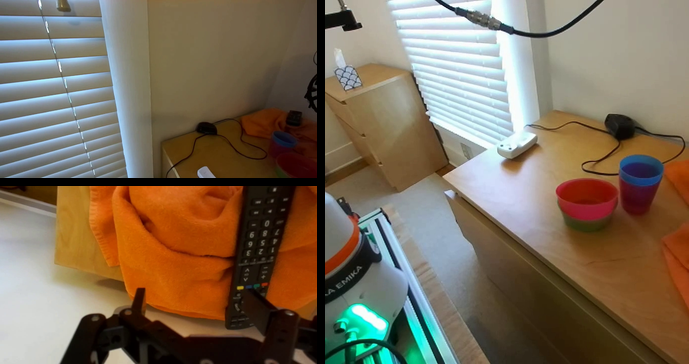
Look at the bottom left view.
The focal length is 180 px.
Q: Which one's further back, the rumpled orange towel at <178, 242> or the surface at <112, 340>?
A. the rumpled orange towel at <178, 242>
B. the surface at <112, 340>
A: A. the rumpled orange towel at <178, 242>
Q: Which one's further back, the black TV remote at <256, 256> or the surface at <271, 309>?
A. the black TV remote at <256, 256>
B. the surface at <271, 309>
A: A. the black TV remote at <256, 256>
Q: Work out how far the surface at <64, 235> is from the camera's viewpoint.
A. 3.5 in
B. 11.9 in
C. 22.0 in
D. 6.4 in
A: B. 11.9 in
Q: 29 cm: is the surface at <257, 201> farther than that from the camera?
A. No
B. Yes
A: A. No
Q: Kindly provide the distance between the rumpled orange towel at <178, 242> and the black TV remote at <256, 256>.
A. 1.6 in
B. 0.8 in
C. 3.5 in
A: C. 3.5 in
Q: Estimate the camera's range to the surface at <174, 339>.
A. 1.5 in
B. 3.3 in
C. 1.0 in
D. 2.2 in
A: B. 3.3 in
